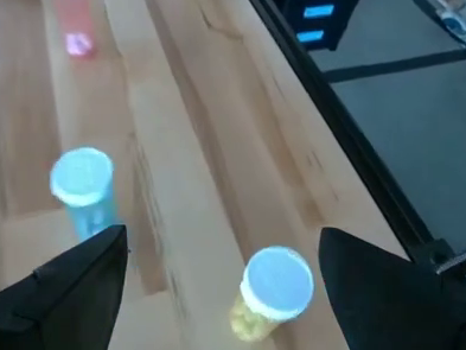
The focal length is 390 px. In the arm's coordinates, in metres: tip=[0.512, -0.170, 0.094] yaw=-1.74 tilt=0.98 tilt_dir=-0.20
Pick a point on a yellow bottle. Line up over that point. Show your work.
Yellow bottle: pixel (272, 293)
Going straight down, the gripper lands at: (207, 337)
Offset right in the picture ≈ 0.020 m
Offset up in the picture ≈ 0.000 m
Picture right, in the arm's axes = (cos(yaw), sin(yaw)) = (cos(-1.74), sin(-1.74)) = (-0.168, -0.986)
Picture up, in the arm's axes = (-sin(yaw), cos(yaw)) = (0.986, -0.168)
Move = offset right × picture right + offset up × picture up = 0.020 × (-0.168, -0.986) + 0.000 × (0.986, -0.168) = (-0.003, -0.020) m
New position = tip + move = (0.512, -0.170) + (-0.003, -0.020) = (0.509, -0.190) m
Length of the move = √((-0.003)² + (-0.020)²) = 0.02022 m
Lined up to begin with (within 0.02 m)? 0.02022 ≥ 0.02, so no
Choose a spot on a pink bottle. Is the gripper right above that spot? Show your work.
Pink bottle: pixel (70, 10)
Going straight down, the gripper lands at: (207, 337)
Offset right in the picture ≈ -0.096 m
Offset up in the picture ≈ 0.203 m
Picture right, in the arm's axes = (cos(yaw), sin(yaw)) = (cos(-1.74), sin(-1.74)) = (-0.168, -0.986)
Picture up, in the arm's axes = (-sin(yaw), cos(yaw)) = (0.986, -0.168)
Move = offset right × picture right + offset up × picture up = -0.096 × (-0.168, -0.986) + 0.203 × (0.986, -0.168) = (0.216, 0.061) m
New position = tip + move = (0.512, -0.170) + (0.216, 0.061) = (0.728, -0.109) m
Length of the move = √(0.216² + 0.061²) = 0.224 m
Lined up (within 0.02 m)? 0.224 ≥ 0.02, so no
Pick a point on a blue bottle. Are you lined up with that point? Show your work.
Blue bottle: pixel (83, 188)
Going straight down, the gripper lands at: (207, 337)
Offset right in the picture ≈ -0.057 m
Offset up in the picture ≈ 0.045 m
Picture right, in the arm's axes = (cos(yaw), sin(yaw)) = (cos(-1.74), sin(-1.74)) = (-0.168, -0.986)
Picture up, in the arm's axes = (-sin(yaw), cos(yaw)) = (0.986, -0.168)
Move = offset right × picture right + offset up × picture up = -0.057 × (-0.168, -0.986) + 0.045 × (0.986, -0.168) = (0.054, 0.049) m
New position = tip + move = (0.512, -0.170) + (0.054, 0.049) = (0.566, -0.121) m
Length of the move = √(0.054² + 0.049²) = 0.073 m
Lined up (within 0.02 m)? 0.073 ≥ 0.02, so no
